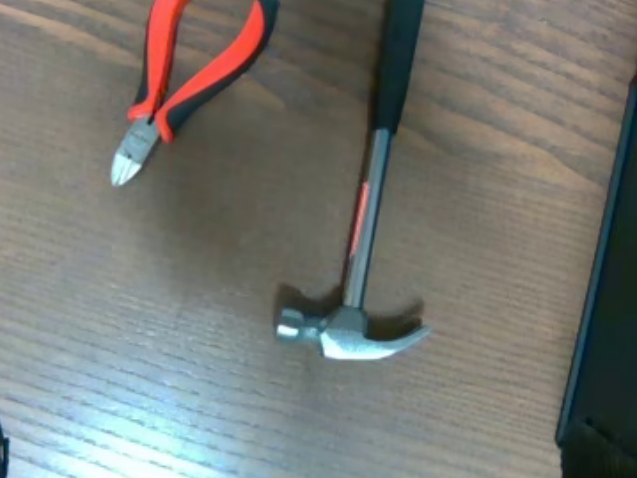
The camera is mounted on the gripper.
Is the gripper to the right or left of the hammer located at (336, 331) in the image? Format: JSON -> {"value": "left"}
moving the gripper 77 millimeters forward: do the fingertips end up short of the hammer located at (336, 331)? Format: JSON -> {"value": true}
